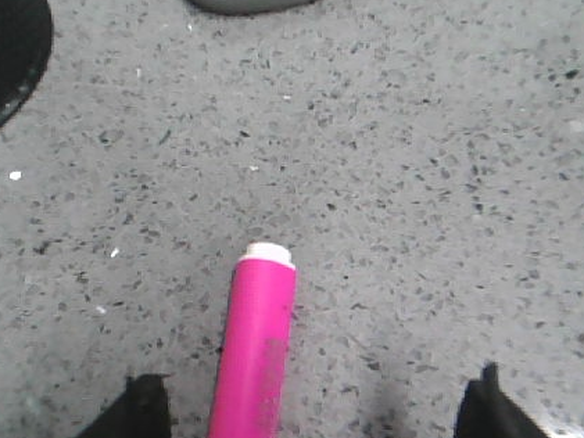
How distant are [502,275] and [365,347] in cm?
4.3

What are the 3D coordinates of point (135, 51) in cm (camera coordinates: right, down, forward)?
(-5.2, -5.5, 23.0)

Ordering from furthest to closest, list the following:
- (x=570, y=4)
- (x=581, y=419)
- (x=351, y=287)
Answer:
(x=570, y=4) → (x=351, y=287) → (x=581, y=419)

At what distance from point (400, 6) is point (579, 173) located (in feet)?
0.260

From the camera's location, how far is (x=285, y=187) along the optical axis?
0.673 ft

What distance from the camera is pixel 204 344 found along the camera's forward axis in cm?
19.0

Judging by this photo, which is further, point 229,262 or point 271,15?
point 271,15

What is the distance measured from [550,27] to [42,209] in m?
0.167

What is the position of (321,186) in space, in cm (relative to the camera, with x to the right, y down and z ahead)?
(0.9, -1.0, 20.4)

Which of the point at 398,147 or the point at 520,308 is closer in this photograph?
the point at 520,308

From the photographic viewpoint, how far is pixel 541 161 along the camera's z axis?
198 mm

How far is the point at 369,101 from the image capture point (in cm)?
21.2

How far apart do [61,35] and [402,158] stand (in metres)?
0.123

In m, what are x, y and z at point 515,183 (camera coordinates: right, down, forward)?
(0.065, -0.010, 0.197)

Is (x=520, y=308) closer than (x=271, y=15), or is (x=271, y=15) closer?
(x=520, y=308)

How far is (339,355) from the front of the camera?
184mm

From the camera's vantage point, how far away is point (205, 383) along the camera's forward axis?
0.609ft

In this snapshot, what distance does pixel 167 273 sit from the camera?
19.9cm

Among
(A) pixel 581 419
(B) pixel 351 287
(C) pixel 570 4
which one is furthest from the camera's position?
(C) pixel 570 4

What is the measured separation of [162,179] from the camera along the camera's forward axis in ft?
0.692

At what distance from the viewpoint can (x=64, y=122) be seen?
8.77 inches

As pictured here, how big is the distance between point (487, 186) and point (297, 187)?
5.6cm

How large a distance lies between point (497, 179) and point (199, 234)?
0.089 metres
